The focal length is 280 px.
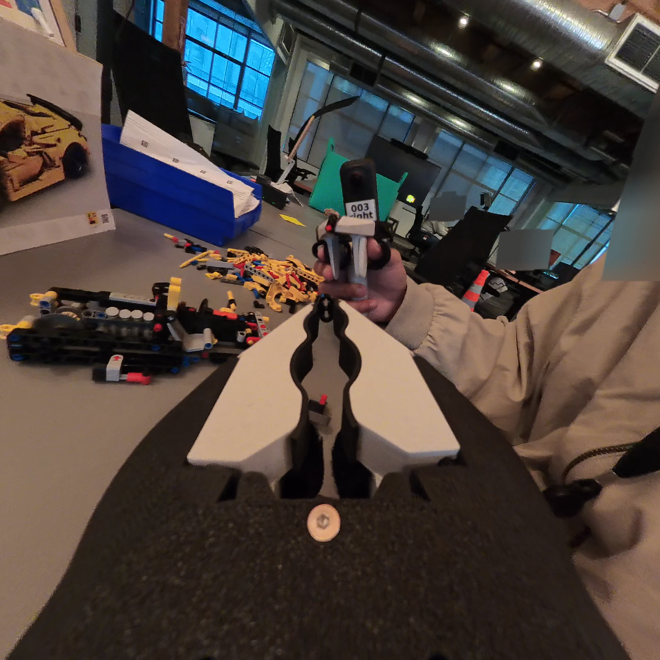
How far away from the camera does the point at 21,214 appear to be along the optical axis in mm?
287

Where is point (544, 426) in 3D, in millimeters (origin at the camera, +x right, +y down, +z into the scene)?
(271, 122, 350)

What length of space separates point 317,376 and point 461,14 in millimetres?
5311

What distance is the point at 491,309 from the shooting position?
3706 mm

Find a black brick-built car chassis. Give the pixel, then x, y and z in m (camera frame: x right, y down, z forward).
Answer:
[107, 328], at (-0.185, -0.001, 0.231)

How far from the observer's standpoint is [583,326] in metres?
0.33

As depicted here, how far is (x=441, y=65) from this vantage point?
4.05m

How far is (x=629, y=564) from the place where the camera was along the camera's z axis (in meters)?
0.18

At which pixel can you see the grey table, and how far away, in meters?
[64,446], 0.166 meters

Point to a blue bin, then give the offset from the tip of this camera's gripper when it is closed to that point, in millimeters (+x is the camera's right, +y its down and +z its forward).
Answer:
(171, 193), offset (-263, -213, 307)

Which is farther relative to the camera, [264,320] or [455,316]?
[455,316]

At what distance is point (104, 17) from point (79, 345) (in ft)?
2.29

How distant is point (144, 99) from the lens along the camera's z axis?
110.3 centimetres

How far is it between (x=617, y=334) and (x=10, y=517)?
498mm

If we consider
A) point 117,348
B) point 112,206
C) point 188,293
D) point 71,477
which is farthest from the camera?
point 112,206

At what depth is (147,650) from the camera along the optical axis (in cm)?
3.7

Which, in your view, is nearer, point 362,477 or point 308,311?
point 308,311

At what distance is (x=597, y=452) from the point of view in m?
0.25

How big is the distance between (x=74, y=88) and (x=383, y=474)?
487 millimetres

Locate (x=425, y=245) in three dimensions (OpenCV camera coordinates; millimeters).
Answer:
(1617, -1436, 4711)
